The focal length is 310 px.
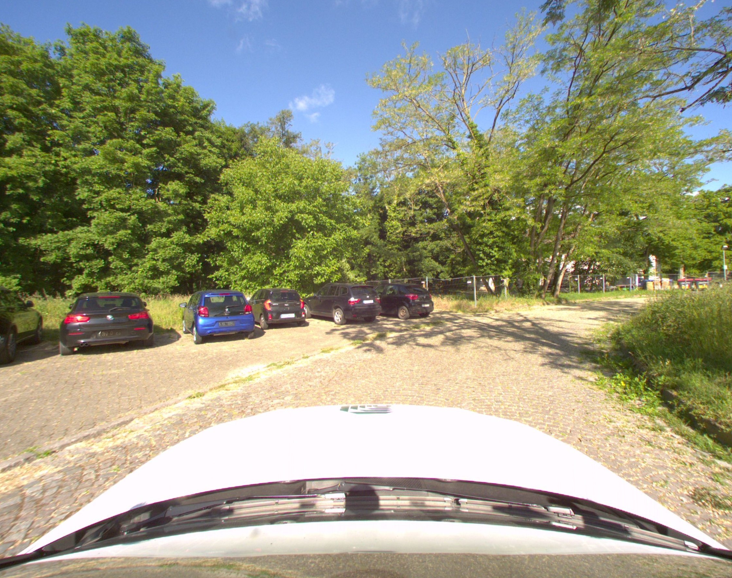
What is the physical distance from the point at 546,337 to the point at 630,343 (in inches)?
111

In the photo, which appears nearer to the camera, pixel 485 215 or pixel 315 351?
pixel 315 351

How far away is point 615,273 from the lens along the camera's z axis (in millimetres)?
27650

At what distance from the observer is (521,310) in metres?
18.4

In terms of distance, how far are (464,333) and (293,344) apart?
17.3ft

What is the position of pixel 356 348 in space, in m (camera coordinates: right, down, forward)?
(-0.25, 1.49, 7.95)

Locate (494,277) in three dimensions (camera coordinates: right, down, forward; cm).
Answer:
(863, -79, 2125)

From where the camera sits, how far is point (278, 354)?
24.4ft

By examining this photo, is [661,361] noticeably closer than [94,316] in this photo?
Yes

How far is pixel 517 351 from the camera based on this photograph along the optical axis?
7280 millimetres

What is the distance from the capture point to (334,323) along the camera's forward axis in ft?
42.9

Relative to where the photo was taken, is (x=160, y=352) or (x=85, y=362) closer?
(x=85, y=362)

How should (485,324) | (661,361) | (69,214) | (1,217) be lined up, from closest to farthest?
(661,361)
(485,324)
(1,217)
(69,214)

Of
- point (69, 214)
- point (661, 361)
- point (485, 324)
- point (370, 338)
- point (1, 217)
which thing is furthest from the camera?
point (69, 214)

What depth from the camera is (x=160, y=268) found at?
18.2m

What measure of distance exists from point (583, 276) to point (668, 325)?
2793 cm

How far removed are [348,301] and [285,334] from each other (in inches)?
116

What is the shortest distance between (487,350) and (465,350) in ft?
1.63

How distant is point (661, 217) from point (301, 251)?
103 ft

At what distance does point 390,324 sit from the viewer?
1286cm

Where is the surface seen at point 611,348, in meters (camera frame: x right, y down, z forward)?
(5.85, 1.39, 7.62)

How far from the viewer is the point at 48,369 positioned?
6.03 m

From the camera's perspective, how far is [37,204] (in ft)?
62.1
